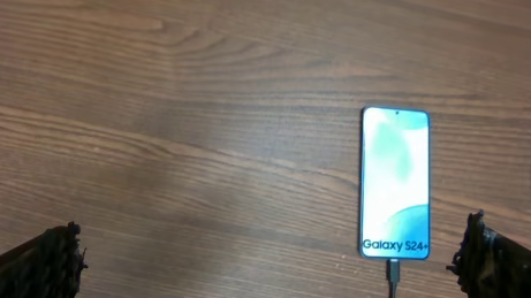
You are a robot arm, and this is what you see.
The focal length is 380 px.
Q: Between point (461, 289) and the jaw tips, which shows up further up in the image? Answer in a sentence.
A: The jaw tips are further up in the image.
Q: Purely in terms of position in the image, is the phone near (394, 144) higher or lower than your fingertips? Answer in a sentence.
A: The phone near (394, 144) is higher in the image.
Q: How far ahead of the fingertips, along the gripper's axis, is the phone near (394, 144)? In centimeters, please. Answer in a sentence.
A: Looking down the gripper's axis, the fingertips are behind the phone near (394, 144) by 27.6 centimeters.
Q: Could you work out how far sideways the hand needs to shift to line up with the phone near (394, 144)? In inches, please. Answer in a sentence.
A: The off-center distance of the phone near (394, 144) from the gripper centerline is 5.7 inches right.
